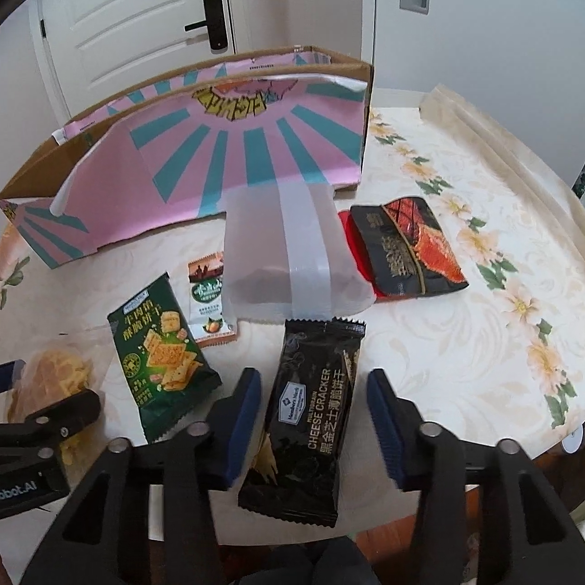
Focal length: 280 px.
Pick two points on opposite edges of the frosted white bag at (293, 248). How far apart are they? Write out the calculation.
True span: about 6.2 cm
Opposite edges: (224, 255), (346, 243)
Span in pixels = sqrt((346 - 224)^2 + (255 - 243)^2) = 123 px
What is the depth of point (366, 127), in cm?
15.9
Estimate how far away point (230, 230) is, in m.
0.148
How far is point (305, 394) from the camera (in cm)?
11.5
